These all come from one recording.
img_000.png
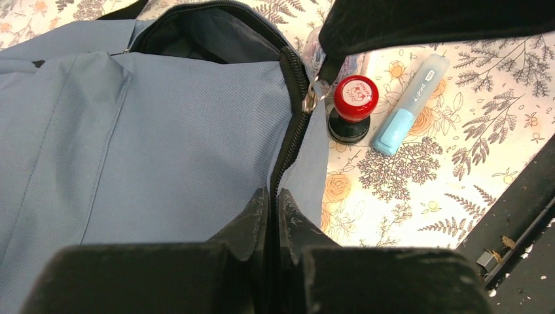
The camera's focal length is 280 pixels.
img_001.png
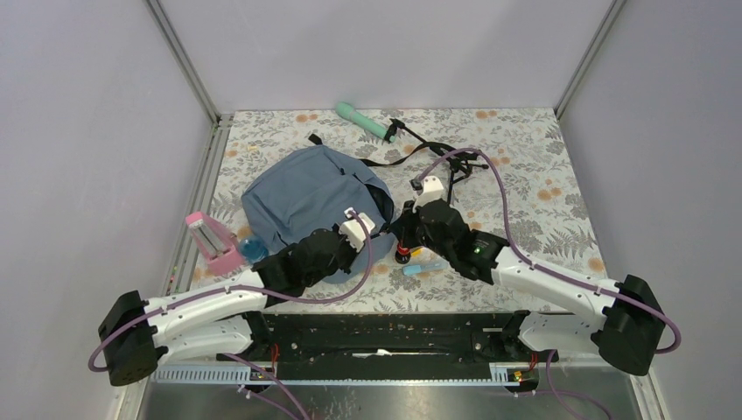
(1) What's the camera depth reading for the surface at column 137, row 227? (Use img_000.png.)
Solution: 19.4 centimetres or so.
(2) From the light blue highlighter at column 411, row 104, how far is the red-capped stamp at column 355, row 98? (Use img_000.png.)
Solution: They're about 8.8 centimetres apart.
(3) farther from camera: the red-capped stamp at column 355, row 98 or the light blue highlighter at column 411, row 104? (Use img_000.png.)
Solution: The light blue highlighter is further away.
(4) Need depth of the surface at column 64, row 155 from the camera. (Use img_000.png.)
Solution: It's roughly 20.6 centimetres from the lens.
